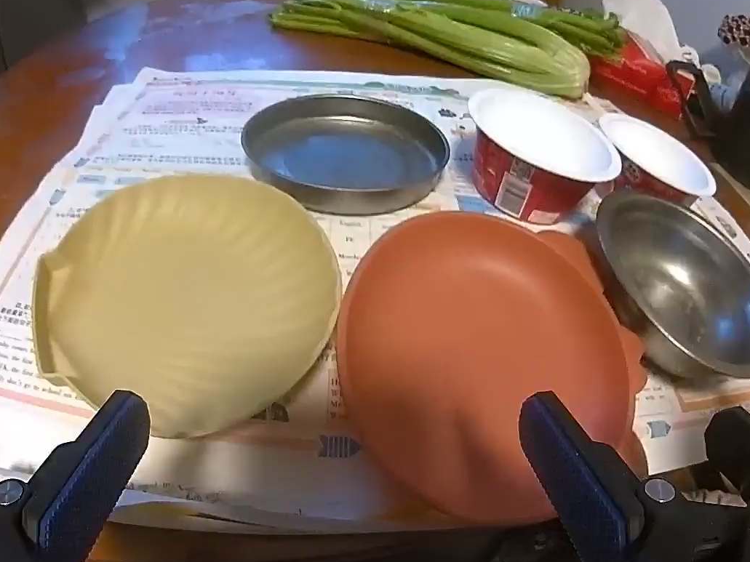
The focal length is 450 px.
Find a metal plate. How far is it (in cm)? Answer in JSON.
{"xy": [337, 153], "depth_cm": 33.0}
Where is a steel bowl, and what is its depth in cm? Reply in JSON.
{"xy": [701, 311], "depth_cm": 23.3}
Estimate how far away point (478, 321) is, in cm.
21.7
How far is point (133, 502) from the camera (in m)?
0.14
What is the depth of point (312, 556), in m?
0.14
